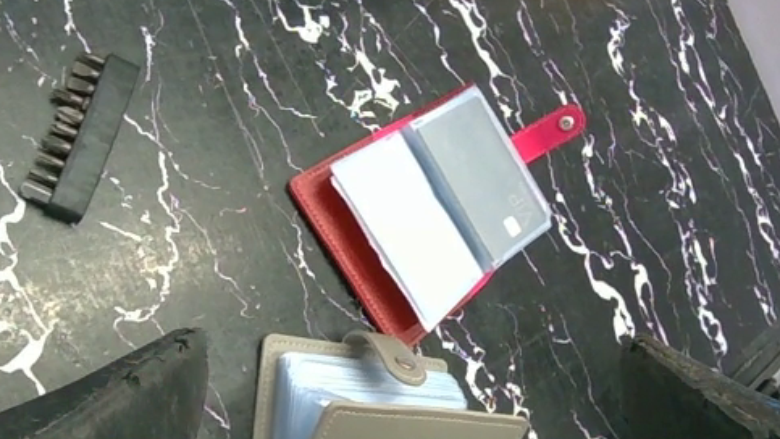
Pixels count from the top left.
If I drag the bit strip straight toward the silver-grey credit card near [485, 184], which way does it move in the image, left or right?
right
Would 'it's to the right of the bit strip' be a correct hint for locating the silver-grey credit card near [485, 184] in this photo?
yes
